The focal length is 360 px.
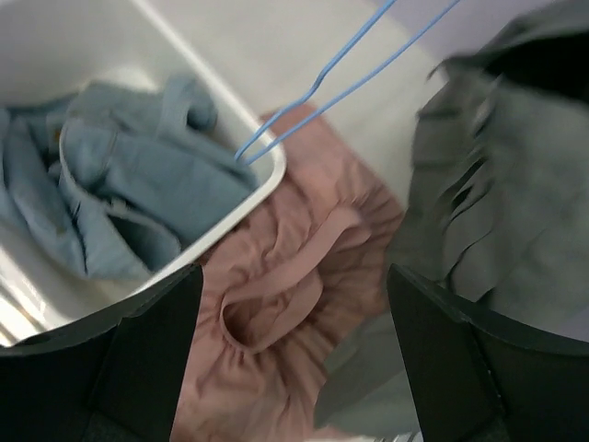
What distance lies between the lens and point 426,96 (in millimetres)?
641

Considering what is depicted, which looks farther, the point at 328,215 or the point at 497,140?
the point at 328,215

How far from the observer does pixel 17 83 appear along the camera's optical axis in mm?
447

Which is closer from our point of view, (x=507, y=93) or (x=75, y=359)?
(x=75, y=359)

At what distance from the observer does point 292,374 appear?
0.446 meters

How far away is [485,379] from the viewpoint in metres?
0.073

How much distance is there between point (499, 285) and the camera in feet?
0.778

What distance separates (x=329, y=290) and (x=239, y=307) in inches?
5.00

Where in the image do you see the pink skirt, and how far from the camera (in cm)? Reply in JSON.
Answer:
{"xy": [285, 312], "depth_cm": 44.8}

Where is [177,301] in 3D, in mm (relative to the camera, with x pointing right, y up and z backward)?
(-40, -25, -118)

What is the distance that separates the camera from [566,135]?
0.200 meters

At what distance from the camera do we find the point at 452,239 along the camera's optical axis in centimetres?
31.3

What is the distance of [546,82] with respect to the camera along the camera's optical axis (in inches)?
13.11

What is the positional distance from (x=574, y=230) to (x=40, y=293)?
0.407m

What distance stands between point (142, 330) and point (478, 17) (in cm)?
67.0

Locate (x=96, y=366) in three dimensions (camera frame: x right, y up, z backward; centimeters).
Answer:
(-4.0, -2.8, -7.1)

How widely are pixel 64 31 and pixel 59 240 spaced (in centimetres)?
27.4

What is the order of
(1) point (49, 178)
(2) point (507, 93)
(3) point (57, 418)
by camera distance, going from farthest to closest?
(1) point (49, 178) > (2) point (507, 93) > (3) point (57, 418)
